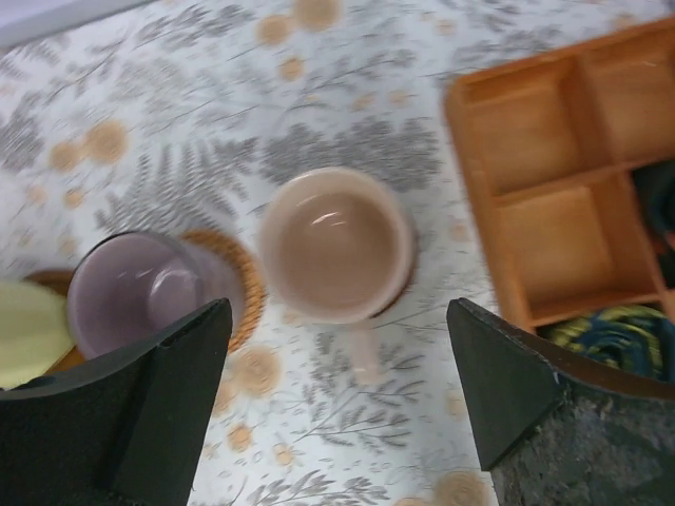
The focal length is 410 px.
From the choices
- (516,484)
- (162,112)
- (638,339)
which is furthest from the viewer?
(162,112)

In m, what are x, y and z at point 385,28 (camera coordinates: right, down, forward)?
(0.036, -0.188, 0.337)

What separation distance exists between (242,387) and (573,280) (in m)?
0.266

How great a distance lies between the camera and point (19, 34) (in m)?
0.377

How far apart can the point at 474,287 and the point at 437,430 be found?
11.2 centimetres

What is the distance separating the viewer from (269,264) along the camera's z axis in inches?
9.47

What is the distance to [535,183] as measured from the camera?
1.021 ft

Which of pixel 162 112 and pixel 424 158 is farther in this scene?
pixel 162 112

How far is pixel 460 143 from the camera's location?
0.996 feet

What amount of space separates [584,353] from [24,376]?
379 mm

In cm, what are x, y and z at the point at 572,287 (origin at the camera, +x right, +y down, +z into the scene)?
(17.0, 2.2, 30.1)

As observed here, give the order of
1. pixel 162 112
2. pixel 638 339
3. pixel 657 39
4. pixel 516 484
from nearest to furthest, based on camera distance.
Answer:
1. pixel 516 484
2. pixel 638 339
3. pixel 657 39
4. pixel 162 112

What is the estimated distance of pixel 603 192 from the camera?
0.937ft

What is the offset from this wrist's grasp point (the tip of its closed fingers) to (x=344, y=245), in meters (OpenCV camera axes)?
(0.003, -0.028, 0.155)

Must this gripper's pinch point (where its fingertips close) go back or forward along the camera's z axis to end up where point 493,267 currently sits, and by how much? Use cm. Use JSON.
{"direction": "forward", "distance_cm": 14.8}

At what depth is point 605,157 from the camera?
0.896ft

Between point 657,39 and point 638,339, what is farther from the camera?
point 657,39

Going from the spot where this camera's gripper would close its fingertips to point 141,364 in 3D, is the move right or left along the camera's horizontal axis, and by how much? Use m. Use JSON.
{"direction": "left", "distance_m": 0.042}

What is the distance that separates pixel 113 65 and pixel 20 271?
200mm

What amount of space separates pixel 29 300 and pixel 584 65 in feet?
1.352

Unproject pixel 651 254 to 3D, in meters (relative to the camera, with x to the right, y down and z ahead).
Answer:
(0.193, -0.002, 0.255)

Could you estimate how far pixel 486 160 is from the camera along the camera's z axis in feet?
1.037

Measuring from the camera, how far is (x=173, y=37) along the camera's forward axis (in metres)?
0.359

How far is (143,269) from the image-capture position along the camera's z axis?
0.303 metres

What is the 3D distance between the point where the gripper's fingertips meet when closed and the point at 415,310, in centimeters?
17.9

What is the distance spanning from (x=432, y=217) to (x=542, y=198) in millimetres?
82

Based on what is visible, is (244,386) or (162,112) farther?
(162,112)
